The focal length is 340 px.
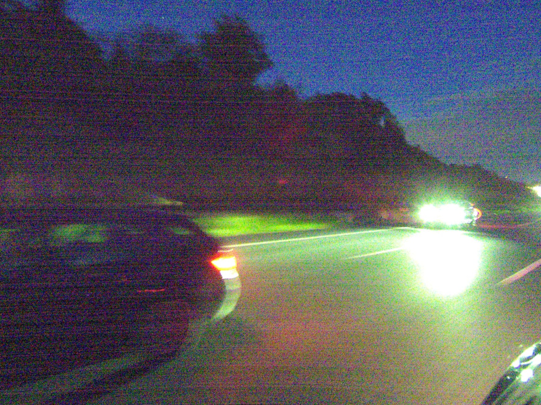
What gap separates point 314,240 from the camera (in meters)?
12.8

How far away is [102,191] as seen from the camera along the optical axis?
1583 centimetres

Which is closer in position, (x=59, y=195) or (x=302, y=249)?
(x=302, y=249)

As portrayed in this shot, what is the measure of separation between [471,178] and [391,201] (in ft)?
180

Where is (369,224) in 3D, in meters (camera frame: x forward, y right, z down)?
(21.69, 6.29, 1.36)

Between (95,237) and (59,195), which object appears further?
(59,195)

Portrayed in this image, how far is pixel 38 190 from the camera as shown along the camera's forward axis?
44.8ft

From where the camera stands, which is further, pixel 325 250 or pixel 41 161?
pixel 41 161

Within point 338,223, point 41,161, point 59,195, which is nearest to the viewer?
point 59,195

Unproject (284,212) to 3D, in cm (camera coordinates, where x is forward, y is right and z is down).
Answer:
(2116, 89, 57)

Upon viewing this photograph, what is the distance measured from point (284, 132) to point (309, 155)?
14.9 m

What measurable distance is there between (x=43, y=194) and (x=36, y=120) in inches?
193

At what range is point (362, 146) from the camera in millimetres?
56624

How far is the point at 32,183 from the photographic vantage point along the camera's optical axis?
1418 cm

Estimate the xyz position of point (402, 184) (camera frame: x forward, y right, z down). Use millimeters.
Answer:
(40686, 15614, -2055)

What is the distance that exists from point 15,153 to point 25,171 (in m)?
1.05

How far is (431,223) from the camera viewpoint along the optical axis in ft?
69.9

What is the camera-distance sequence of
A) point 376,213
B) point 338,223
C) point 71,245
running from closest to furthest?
point 71,245
point 338,223
point 376,213

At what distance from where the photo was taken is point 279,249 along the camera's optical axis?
34.1 feet

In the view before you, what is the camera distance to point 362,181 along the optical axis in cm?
3589

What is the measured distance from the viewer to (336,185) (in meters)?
30.8

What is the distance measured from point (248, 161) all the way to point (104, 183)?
11.8 m

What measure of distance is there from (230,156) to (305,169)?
7932 mm
